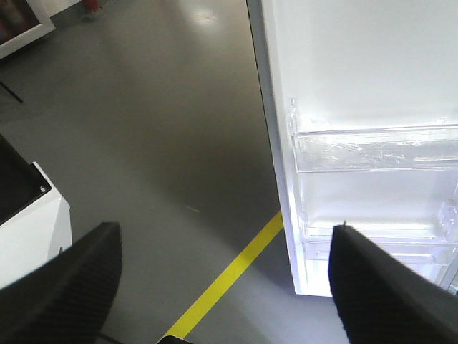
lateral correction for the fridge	181 mm right
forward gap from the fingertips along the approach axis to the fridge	398 mm
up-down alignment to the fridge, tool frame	8 mm up
